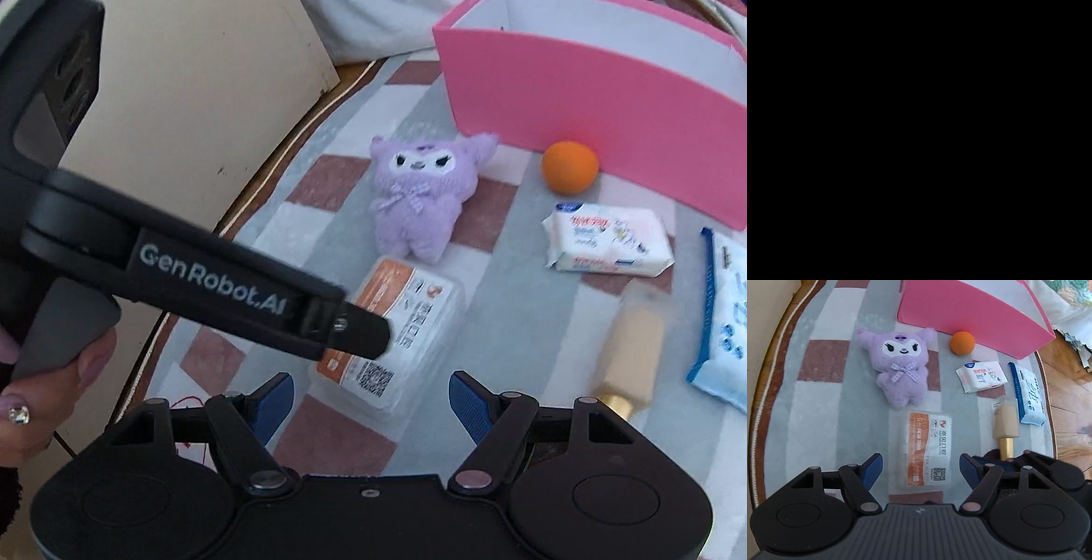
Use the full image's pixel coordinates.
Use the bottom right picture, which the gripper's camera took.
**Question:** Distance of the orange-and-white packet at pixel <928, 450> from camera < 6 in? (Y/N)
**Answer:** N

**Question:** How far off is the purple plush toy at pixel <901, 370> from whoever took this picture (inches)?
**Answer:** 8 in

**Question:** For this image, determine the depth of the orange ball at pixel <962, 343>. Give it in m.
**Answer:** 0.25 m

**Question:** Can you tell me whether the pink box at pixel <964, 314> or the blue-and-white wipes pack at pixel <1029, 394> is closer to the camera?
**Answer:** the pink box

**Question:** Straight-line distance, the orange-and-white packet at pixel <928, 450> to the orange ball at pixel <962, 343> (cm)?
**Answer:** 17 cm

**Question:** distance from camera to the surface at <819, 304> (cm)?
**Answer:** 22 cm

